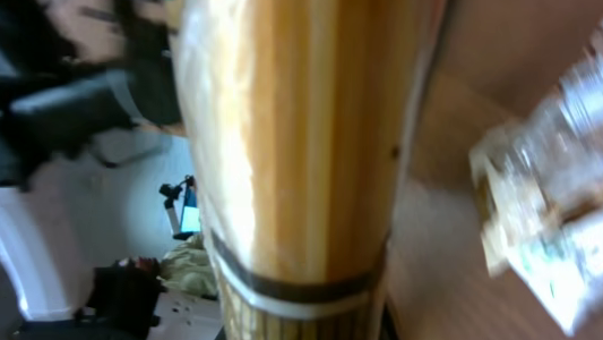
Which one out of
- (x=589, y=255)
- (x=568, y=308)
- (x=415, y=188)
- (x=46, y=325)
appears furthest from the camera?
(x=415, y=188)

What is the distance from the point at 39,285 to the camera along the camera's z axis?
0.375m

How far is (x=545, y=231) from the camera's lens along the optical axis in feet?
1.055

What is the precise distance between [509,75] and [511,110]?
0.047m

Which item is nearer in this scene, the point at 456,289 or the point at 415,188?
the point at 456,289

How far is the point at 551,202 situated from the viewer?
1.060ft

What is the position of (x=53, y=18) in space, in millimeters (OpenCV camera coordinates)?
(-186, -113, 274)

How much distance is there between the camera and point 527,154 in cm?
35.3

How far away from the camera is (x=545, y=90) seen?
1.261ft

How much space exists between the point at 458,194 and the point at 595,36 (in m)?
0.223

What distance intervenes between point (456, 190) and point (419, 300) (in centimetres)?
16.6

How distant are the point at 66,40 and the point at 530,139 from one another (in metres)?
0.416

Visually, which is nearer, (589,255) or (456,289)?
(589,255)

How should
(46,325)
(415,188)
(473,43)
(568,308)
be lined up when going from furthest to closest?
(415,188) → (473,43) → (46,325) → (568,308)

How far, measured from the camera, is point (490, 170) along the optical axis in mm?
392

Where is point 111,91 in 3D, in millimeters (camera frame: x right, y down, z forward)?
(-144, -59, 277)

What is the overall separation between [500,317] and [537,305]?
4.9 centimetres

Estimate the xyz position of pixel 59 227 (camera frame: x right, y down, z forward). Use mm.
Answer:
(-241, 57, 363)

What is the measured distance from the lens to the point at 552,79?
37.9cm

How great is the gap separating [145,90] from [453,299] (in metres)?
0.419

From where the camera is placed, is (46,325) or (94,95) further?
(46,325)

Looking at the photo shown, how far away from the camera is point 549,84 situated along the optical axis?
0.381 m

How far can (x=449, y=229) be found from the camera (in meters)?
0.488
